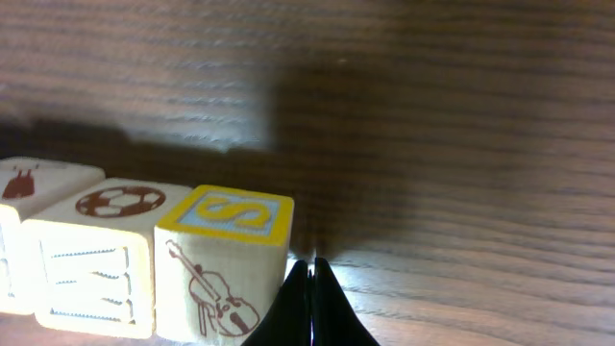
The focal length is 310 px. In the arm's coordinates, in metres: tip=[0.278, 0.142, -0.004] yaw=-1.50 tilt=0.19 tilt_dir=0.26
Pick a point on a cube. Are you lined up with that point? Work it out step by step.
Cube: at (223, 234)
Where the gripper would land: (305, 270)
Offset right in the image ≈ -0.018 m
Offset up in the image ≈ 0.024 m
Image right, in the arm's axes = (cos(yaw), sin(yaw)) = (cos(-1.50), sin(-1.50)) = (0.071, -0.997)
Image up, in the arm's axes = (-sin(yaw), cos(yaw)) = (0.997, 0.071)
Move = offset right × image right + offset up × image up = -0.018 × (0.071, -0.997) + 0.024 × (0.997, 0.071) = (0.023, 0.020) m
Target = tip + move = (0.278, 0.142) + (0.023, 0.020) = (0.301, 0.162) m
Length of the move = √(0.023² + 0.020²) = 0.030 m
Lined up (within 0.02 m)? 0.030 ≥ 0.02, so no
